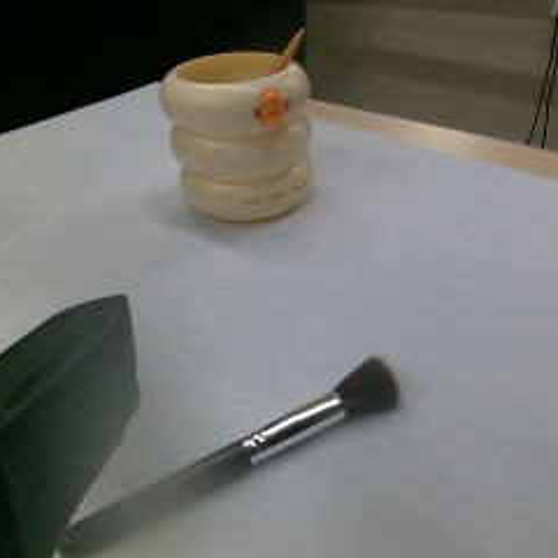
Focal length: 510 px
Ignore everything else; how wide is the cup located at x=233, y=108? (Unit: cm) 9.6
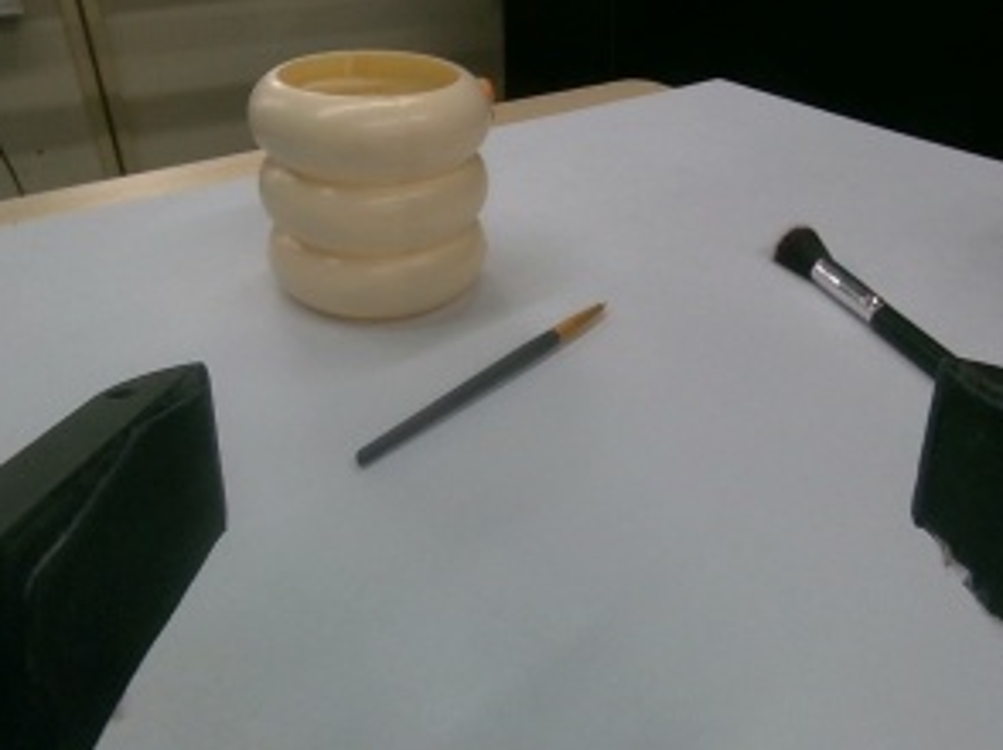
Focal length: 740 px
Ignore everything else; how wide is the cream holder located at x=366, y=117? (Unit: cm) 9.6
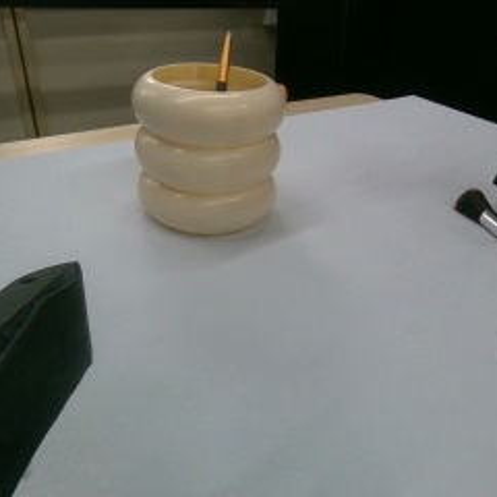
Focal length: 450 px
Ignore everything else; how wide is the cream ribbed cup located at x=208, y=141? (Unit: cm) 9.6
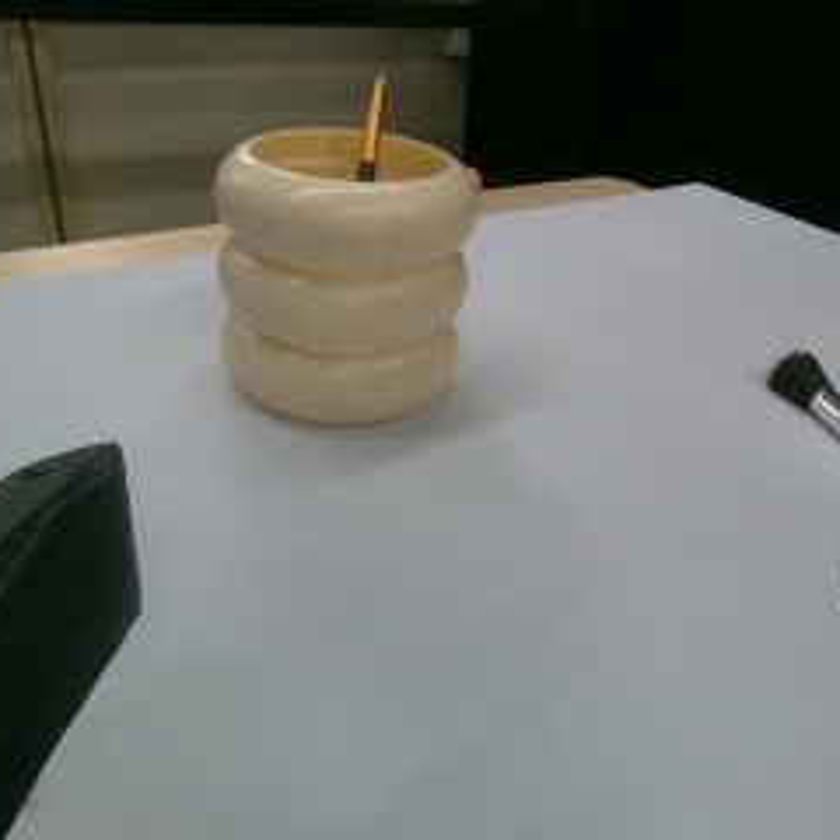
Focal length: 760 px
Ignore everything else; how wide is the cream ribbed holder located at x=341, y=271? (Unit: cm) 9.6
